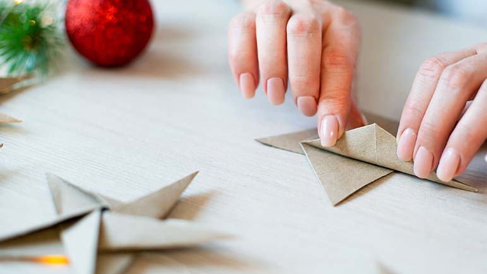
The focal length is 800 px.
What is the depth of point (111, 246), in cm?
39.4
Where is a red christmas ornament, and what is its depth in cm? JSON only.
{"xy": [109, 21], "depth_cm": 54.2}
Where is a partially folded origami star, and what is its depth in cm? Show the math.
Location: (351, 159)
Opposite edges: (258, 140), (476, 189)
Size in the image = √((476 − 258)² + (189 − 140)²) = 223 px
Actual size ≈ 13.1 cm
Depth = focal length × actual size ÷ size in the image = 800 × 13.1 ÷ 223 = 47.0 cm
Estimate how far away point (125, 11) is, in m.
0.546
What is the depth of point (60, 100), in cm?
52.4
